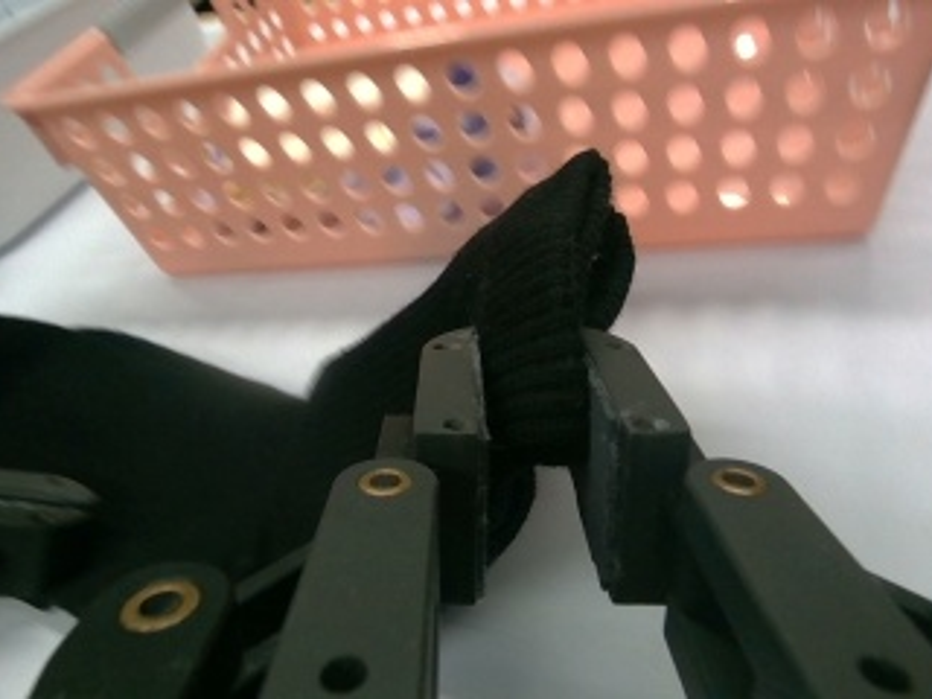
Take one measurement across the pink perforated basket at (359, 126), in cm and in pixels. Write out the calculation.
True size ≈ 26.9 cm
Opposite edges: (47, 146), (920, 97)
Apparent size = √((920 - 47)² + (146 - 97)²) = 874 px
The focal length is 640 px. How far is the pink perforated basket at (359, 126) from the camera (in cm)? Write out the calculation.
Distance = focal length × true size / apparent size = 640 × 26.9 / 874 = 19.7 cm
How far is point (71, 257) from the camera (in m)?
0.297
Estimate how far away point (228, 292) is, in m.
0.250
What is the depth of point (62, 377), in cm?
21.8
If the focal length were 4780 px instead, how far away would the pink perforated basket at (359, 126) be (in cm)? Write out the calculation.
Distance = focal length × true size / apparent size = 4780 × 26.9 / 874 = 147.1 cm
